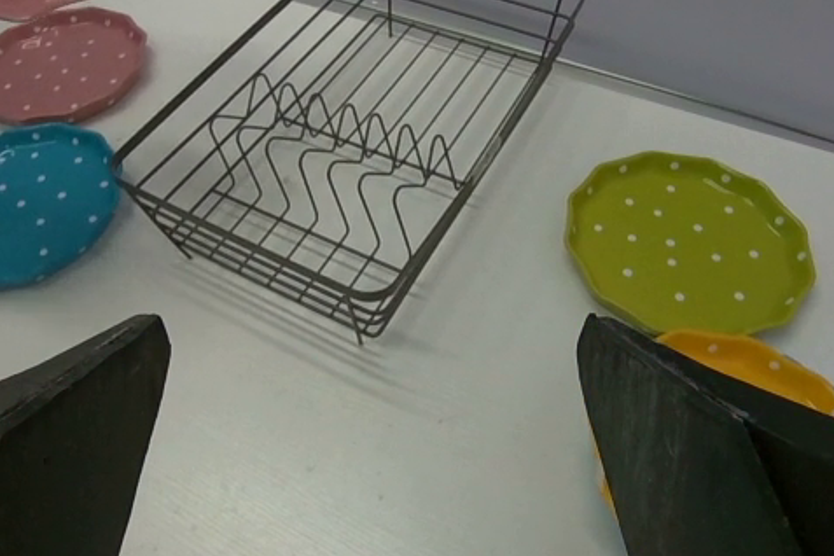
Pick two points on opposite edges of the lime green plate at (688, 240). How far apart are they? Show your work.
Real span ≈ 19.1 cm
Edges: (565, 240), (808, 245)
Apparent span = √((808 - 565)² + (245 - 240)²) = 243 px
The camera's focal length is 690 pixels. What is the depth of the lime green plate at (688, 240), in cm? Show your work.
Depth = focal length · real span / apparent span = 690 · 19.1 / 243 = 54.2 cm
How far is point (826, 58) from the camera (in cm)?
61.2
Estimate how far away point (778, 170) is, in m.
0.624
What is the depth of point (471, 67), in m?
0.733
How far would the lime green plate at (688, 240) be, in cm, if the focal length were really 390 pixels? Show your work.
Depth = focal length · real span / apparent span = 390 · 19.1 / 243 = 30.7 cm
